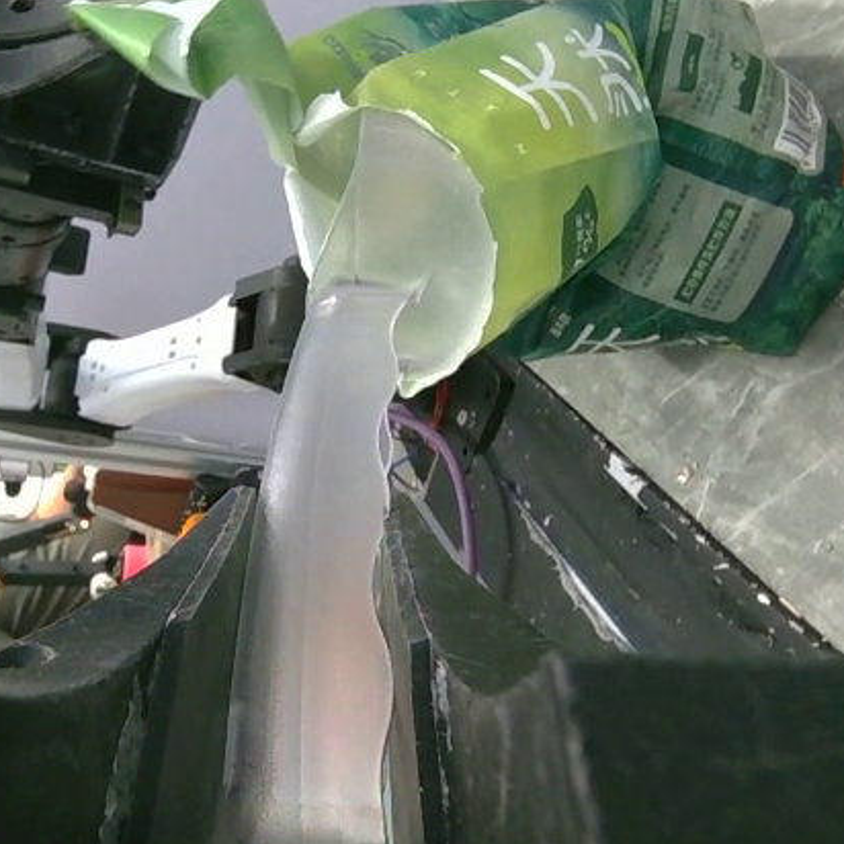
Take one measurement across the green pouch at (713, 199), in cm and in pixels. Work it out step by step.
True size: about 11.2 cm
Opposite edges: (677, 341), (757, 28)
Size in pixels = sqrt((757 - 677)^2 + (341 - 28)^2) = 323 px
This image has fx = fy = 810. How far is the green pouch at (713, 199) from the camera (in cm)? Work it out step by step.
Depth = focal length * true size / size in pixels = 810 * 11.2 / 323 = 28.1 cm
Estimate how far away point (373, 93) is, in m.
0.198
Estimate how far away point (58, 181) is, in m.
0.316
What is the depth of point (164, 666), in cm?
7.3
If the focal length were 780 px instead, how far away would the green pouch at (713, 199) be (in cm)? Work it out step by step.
Depth = focal length * true size / size in pixels = 780 * 11.2 / 323 = 27.0 cm
